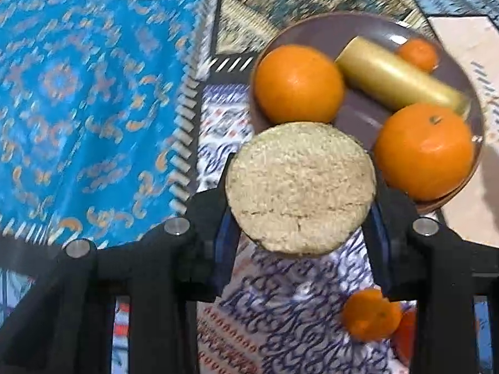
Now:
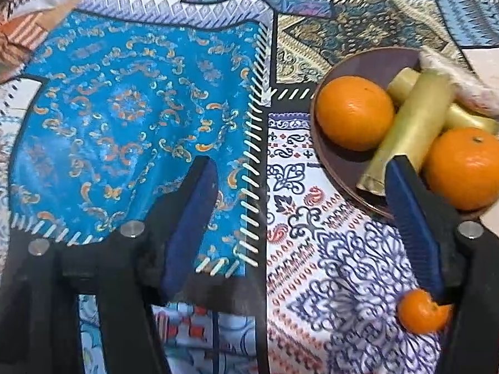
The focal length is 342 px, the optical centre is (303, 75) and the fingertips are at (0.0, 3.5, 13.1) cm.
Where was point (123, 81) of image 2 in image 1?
[56, 56]
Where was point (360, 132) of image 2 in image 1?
[301, 108]
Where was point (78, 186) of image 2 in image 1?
[10, 171]
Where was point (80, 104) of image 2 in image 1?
[12, 83]
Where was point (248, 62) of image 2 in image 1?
[186, 30]
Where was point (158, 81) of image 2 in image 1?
[91, 54]
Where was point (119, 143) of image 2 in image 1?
[49, 123]
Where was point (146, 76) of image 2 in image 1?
[78, 49]
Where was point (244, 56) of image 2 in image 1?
[182, 25]
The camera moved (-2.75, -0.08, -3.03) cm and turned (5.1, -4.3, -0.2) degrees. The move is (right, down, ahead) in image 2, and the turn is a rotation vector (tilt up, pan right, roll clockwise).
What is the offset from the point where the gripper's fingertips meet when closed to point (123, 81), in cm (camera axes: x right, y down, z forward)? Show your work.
In image 1: (56, 56)
Lens distortion: too large to triangulate
Depth ~ 27.6 cm
Right of the camera ~ -16.1 cm
Down from the camera ~ 0.6 cm
From the fingertips = (right, down, depth) - fingertips = (-16.1, 0.6, 27.6) - (0.0, 3.5, 13.1) = (-16.1, -2.9, 14.5) cm
Would closing now pinch that exact spot? no
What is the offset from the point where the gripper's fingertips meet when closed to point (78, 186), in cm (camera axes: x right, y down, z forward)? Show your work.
In image 1: (10, 171)
Lens distortion: too large to triangulate
Depth ~ 21.1 cm
Right of the camera ~ -17.3 cm
Down from the camera ~ 8.6 cm
From the fingertips = (right, down, depth) - fingertips = (-17.3, 8.6, 21.1) - (0.0, 3.5, 13.1) = (-17.3, 5.1, 8.0) cm
Would closing now pinch that exact spot? no
